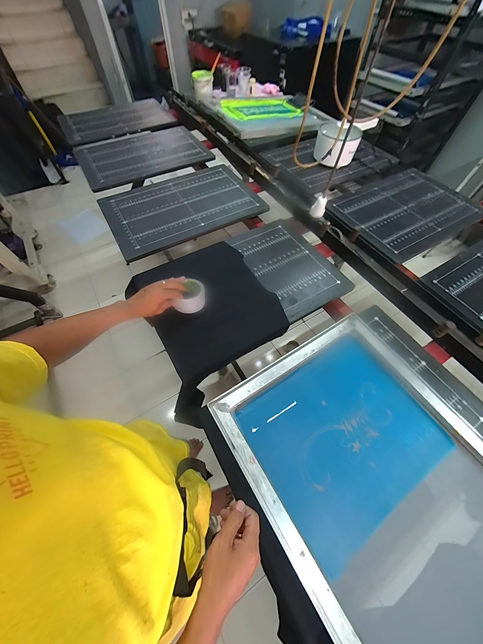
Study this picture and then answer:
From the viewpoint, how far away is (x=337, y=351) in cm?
60.0

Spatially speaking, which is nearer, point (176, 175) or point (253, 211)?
point (253, 211)

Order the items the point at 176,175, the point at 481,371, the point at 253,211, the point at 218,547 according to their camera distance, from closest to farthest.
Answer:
the point at 218,547, the point at 481,371, the point at 253,211, the point at 176,175

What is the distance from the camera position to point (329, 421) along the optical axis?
0.521 metres

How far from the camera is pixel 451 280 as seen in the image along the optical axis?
0.729 meters

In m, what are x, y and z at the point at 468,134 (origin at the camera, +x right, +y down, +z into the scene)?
(1.590, -1.316, 1.589)

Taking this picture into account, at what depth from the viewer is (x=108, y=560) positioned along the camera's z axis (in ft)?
0.714

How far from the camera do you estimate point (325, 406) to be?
539 millimetres

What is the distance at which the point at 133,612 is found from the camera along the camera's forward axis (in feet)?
0.721

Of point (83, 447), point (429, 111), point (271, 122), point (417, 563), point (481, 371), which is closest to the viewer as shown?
point (83, 447)

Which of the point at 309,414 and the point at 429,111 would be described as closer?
the point at 309,414

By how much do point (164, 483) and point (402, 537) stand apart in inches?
18.86

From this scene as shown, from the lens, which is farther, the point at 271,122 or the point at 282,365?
the point at 271,122

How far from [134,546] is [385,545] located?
46.9cm

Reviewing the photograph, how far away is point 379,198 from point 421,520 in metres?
1.060

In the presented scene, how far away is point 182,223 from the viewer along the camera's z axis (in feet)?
2.811

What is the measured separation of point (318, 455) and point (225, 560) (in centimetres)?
26.0

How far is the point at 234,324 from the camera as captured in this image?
67.7 centimetres

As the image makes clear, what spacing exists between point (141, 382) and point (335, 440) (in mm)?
1219

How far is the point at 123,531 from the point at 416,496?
55.9 cm

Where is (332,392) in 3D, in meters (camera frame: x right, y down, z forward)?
(0.224, 0.174, 0.556)

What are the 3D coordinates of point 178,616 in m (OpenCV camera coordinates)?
(-0.089, 0.417, 0.321)

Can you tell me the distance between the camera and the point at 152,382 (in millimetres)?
1398
